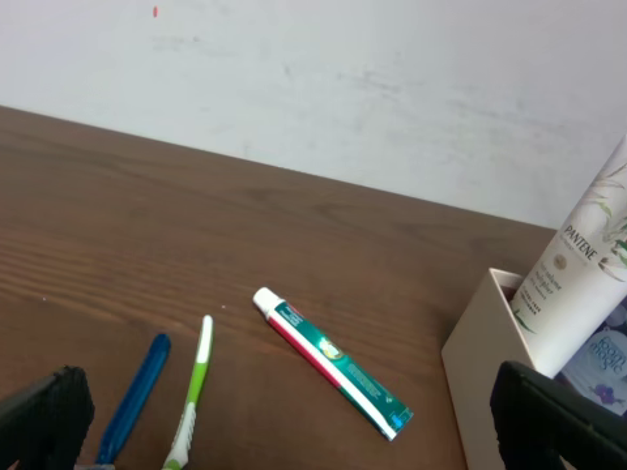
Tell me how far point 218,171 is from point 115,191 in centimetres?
14.2

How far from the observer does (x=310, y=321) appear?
358 millimetres

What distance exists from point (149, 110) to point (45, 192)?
0.674 ft

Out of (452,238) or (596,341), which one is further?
(452,238)

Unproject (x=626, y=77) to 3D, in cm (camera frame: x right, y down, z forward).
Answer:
(38.1, -19.3, 54.6)

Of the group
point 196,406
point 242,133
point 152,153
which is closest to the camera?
point 196,406

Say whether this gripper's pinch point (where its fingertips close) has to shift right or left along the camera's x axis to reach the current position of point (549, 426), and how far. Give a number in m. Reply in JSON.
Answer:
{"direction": "right", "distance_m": 0.045}

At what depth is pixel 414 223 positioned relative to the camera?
0.565 metres

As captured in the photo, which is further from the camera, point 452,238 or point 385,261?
point 452,238

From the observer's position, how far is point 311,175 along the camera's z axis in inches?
24.28

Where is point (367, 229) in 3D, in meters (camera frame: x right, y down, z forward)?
(0.064, -0.007, 0.520)

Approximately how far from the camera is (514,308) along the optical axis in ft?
0.983

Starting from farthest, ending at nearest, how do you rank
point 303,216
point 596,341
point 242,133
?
point 242,133, point 303,216, point 596,341

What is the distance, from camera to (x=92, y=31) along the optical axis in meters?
0.517

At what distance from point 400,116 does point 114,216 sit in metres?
0.378

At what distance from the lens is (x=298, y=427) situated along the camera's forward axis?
273 mm

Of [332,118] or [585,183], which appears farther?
[585,183]

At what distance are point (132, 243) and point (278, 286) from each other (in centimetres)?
14.3

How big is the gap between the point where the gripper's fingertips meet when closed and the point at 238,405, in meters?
0.200

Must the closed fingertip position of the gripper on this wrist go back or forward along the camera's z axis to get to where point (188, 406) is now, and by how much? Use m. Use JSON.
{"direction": "forward", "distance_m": 0.157}

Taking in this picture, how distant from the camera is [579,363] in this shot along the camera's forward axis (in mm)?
289

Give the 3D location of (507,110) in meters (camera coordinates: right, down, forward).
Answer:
(0.250, -0.162, 0.567)

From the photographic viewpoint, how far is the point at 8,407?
67 millimetres

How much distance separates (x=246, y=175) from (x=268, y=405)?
35.0 centimetres

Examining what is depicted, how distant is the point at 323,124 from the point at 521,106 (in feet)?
0.838

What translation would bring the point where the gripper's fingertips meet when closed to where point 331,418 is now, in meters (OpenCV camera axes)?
(0.019, 0.089, 0.190)

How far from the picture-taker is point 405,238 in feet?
1.719
